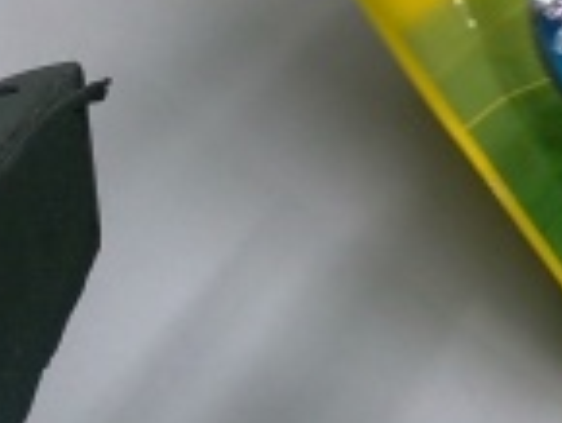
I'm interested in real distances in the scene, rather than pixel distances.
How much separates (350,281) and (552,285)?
0.123ft

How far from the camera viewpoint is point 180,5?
15.9 cm

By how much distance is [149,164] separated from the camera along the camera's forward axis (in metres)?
0.143

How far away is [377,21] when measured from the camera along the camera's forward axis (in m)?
0.106

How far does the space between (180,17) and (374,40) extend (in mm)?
38

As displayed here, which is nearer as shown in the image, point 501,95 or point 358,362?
point 501,95

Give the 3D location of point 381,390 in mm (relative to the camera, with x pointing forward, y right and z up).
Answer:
(134, 16, -28)

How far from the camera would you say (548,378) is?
14.1cm

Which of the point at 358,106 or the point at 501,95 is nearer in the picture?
the point at 501,95

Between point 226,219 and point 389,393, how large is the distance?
0.039 meters

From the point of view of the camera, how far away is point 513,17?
112 mm

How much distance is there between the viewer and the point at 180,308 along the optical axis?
0.133m

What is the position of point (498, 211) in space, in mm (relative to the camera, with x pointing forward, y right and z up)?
(153, 40, 0)

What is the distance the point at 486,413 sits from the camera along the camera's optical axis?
0.136 metres

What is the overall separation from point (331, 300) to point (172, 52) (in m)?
0.054

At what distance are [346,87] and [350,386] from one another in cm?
5.7

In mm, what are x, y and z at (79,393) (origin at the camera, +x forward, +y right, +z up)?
(124, -29, -26)

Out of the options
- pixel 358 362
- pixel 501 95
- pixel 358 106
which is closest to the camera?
pixel 501 95

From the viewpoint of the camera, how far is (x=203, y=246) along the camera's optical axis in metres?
0.138

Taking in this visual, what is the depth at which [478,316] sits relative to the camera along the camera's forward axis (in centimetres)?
14.3

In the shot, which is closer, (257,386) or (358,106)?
(257,386)

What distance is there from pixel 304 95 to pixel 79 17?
0.043m

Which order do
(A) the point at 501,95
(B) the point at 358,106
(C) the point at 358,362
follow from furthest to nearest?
(B) the point at 358,106 → (C) the point at 358,362 → (A) the point at 501,95
